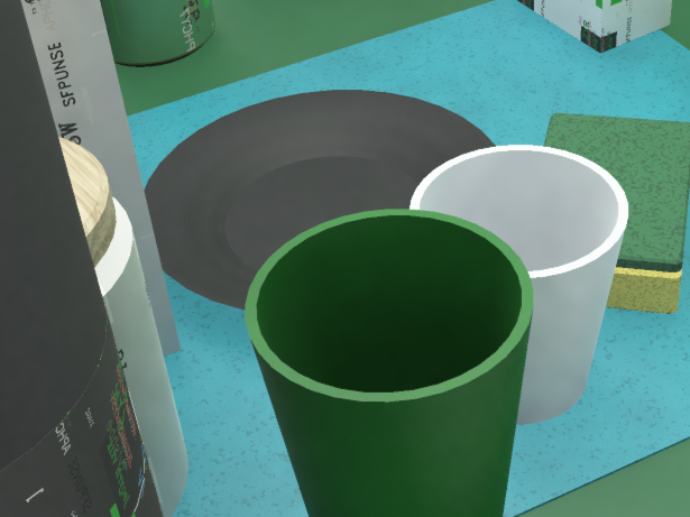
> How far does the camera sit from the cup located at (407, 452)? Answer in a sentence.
It's 32.3 centimetres away.
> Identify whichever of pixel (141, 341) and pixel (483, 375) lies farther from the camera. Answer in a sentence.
That's pixel (141, 341).
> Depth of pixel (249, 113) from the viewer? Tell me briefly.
Roughly 58.6 centimetres.
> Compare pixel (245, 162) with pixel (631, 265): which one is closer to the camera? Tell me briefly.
Looks like pixel (631, 265).
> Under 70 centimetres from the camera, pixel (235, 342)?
Yep
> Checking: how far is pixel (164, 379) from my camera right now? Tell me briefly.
40.9 centimetres, roughly.
